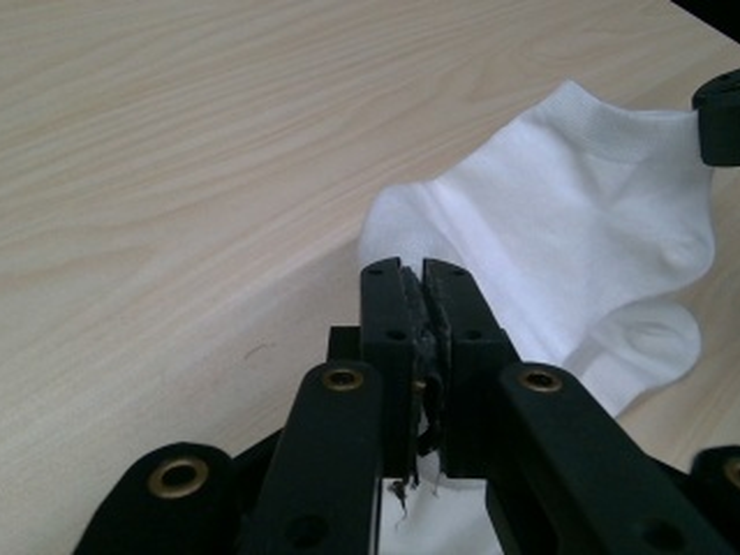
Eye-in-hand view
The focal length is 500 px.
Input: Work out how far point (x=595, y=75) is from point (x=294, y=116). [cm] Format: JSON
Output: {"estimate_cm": 22.4}
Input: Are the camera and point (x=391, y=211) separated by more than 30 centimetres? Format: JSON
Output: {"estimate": false}
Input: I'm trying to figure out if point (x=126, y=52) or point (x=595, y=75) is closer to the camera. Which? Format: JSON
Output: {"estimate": "point (x=126, y=52)"}
